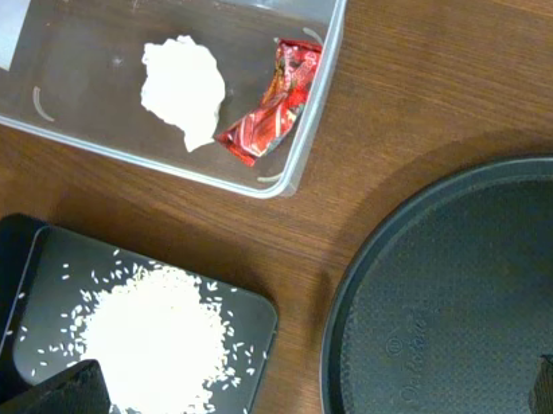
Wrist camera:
How far does the red wrapper at <257, 132> sit to either side of the jaws (cm)? Roughly is fine. Answer in JSON. Count right as positive.
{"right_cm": -6}
How far away along the pointing direction is the shallow black tray at <550, 254> from the gripper fingertips (cm)? Roughly is fine. Answer in JSON.
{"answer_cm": 25}
How far left/right must the TCP travel to sit in line with the shallow black tray at <550, 254> (cm)? Roughly is fine. Answer in JSON. Positive means right.
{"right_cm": 19}
